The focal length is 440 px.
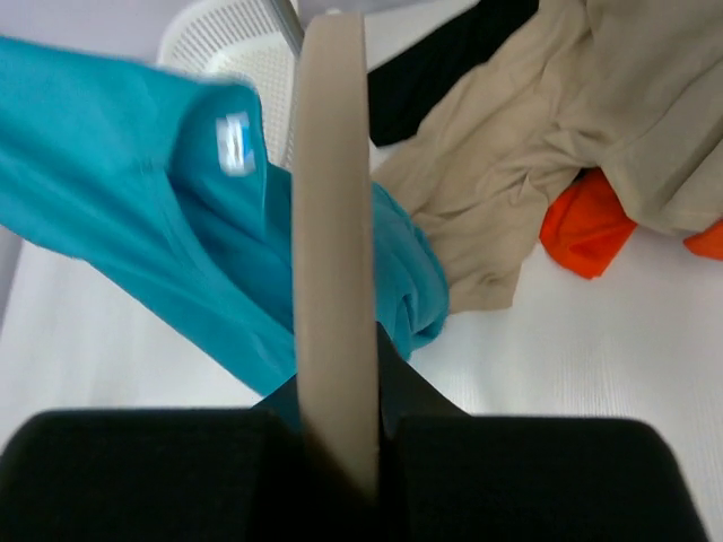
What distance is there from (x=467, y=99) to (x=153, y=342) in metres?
0.56

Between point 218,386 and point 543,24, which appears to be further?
point 218,386

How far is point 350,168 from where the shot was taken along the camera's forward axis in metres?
0.06

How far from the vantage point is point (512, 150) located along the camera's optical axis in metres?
0.52

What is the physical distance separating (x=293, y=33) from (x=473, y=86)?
0.23 meters

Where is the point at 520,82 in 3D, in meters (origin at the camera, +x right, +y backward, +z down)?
(0.185, -0.528, -0.230)

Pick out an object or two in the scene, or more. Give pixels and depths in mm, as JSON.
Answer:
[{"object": "black garment", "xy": [452, 68], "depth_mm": 574}]

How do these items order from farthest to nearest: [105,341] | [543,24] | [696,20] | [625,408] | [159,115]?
1. [105,341]
2. [543,24]
3. [625,408]
4. [696,20]
5. [159,115]

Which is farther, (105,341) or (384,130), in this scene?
(105,341)

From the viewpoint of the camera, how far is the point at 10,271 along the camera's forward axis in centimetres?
80.4

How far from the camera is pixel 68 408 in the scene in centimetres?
68.5

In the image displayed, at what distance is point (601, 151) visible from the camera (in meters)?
0.39

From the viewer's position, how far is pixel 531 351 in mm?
489

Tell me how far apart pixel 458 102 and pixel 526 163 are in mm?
135

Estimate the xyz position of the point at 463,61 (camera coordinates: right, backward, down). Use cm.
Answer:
(12.6, -56.9, -27.6)

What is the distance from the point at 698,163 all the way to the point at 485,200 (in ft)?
0.75

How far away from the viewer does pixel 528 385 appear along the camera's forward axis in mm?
483

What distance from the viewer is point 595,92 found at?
0.45 meters
